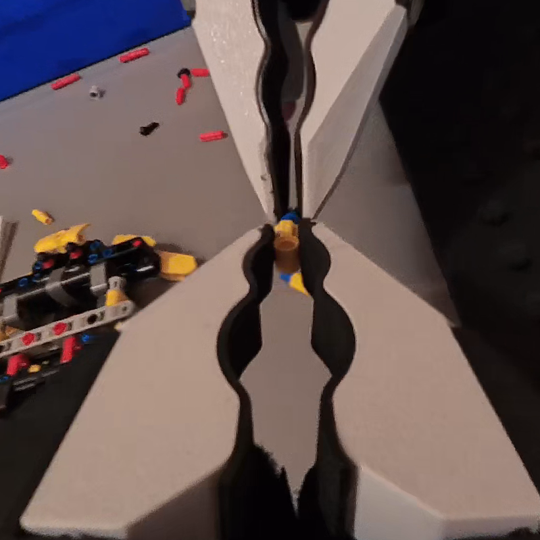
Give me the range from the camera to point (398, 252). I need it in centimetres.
22.2cm
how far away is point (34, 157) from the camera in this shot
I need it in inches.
15.3in
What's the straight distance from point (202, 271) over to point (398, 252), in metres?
0.131m
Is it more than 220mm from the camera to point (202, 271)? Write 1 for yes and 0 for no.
0
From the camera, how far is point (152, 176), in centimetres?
32.1cm
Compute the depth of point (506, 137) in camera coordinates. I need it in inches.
8.1in
